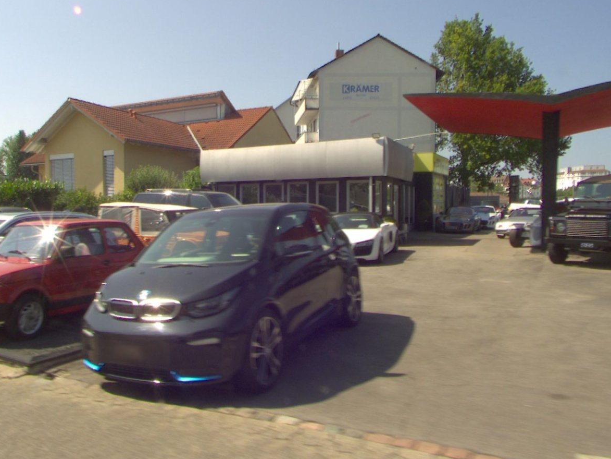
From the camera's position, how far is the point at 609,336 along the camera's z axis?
20.7 ft

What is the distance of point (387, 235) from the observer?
1427 cm

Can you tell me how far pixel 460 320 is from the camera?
7089mm

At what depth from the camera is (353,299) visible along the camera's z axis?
6789 mm

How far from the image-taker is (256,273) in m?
4.46

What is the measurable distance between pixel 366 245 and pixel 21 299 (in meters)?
8.81

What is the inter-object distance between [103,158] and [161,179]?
7002 mm

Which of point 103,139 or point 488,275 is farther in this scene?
point 103,139

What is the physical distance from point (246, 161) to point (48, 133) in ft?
43.6

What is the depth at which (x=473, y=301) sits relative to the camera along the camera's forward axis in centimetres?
862

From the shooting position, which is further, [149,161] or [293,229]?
[149,161]

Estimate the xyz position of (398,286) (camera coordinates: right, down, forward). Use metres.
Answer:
(1.71, 1.03, 9.98)

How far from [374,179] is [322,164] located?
192 centimetres

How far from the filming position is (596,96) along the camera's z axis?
527 inches

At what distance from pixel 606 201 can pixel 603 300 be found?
503 centimetres

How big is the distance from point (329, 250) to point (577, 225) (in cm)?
853

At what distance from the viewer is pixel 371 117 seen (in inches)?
1778

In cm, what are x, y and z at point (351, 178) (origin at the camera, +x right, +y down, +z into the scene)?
(161, -176, 1872)

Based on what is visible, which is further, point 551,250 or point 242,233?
point 551,250

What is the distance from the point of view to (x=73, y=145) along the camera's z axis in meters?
25.7

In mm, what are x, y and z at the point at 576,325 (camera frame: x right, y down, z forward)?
(3299, 1136, 6842)

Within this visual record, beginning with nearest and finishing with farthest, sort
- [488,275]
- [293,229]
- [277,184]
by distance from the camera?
[293,229] < [488,275] < [277,184]

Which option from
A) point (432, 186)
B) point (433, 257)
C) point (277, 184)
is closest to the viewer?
point (433, 257)
